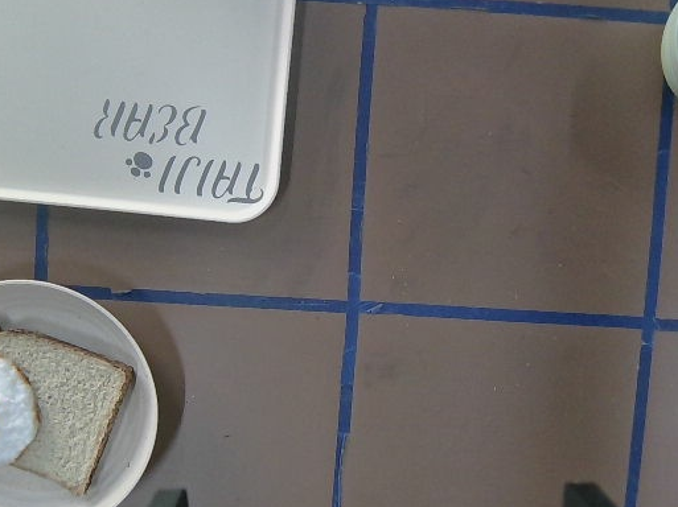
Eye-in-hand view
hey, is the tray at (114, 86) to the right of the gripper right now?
No
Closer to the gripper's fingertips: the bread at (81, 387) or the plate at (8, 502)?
The bread
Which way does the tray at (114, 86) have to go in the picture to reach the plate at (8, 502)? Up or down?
Down
